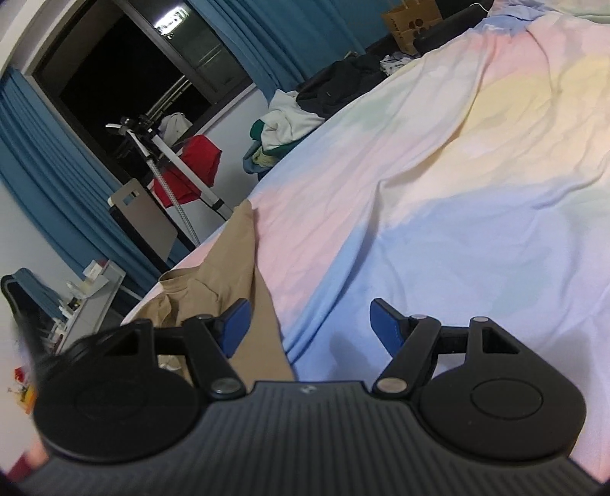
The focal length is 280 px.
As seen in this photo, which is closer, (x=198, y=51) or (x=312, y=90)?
(x=312, y=90)

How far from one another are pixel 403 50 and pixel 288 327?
162.7 centimetres

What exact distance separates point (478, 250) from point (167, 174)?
1346mm

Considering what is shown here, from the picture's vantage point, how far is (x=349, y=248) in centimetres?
27.7

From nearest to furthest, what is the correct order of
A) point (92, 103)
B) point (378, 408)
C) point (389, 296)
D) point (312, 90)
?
point (378, 408) < point (389, 296) < point (312, 90) < point (92, 103)

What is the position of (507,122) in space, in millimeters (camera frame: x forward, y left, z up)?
(259, -238, 140)

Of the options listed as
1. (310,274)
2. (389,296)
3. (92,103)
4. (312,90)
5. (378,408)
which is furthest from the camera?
(92,103)

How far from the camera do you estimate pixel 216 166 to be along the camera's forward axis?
1323 mm

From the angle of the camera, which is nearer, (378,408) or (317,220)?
(378,408)

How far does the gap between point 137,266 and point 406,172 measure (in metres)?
1.931

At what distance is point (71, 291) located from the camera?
4.381ft

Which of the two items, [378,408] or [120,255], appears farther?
[120,255]

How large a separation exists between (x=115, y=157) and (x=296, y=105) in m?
1.489

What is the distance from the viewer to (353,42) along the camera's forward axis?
1.335 meters

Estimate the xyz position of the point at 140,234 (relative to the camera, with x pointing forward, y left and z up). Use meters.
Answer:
(0.972, 0.664, 0.018)

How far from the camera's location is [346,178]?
0.403 meters

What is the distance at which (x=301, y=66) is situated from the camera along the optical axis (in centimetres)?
138.4

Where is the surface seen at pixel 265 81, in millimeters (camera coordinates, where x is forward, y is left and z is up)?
(1388, 244, 875)

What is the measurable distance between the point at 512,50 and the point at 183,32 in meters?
1.767

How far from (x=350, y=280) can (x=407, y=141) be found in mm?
227

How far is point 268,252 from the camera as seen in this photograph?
1.329 ft

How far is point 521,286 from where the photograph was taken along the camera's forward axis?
0.493 ft

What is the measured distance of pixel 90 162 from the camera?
1.374 metres
